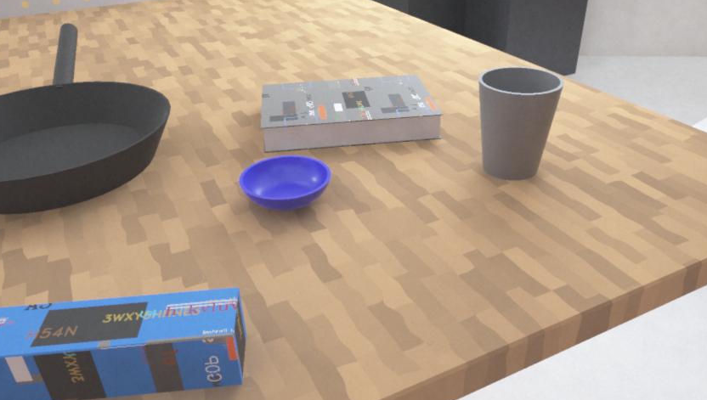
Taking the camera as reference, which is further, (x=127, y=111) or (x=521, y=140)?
(x=127, y=111)

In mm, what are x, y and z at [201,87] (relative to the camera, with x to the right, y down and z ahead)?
(-202, -151, 781)

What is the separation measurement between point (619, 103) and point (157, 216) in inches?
21.04

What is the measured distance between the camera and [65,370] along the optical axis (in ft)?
1.06

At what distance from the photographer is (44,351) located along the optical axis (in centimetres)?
31.5

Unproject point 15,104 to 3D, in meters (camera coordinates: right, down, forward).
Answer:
(-0.375, -0.106, 0.651)

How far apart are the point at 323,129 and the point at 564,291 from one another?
0.976 feet

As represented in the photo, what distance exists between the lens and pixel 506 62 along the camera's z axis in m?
0.83

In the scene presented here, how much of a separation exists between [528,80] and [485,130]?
0.07m

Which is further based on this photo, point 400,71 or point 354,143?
point 400,71

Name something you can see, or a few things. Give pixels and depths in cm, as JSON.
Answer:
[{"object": "book", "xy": [347, 113], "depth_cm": 61.6}, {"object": "bowl", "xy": [285, 182], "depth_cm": 54.0}, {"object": "cup", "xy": [516, 119], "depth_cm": 50.1}, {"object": "pan", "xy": [72, 137], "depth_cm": 64.3}]

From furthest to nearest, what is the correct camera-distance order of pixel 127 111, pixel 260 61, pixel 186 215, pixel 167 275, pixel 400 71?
pixel 260 61 > pixel 400 71 > pixel 127 111 > pixel 186 215 > pixel 167 275

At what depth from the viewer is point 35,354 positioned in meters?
0.31

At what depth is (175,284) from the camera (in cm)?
42.4

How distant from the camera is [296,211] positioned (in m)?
0.50

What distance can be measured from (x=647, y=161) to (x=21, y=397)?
54.6cm

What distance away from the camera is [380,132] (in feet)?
2.00

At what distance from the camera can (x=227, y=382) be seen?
33.9cm
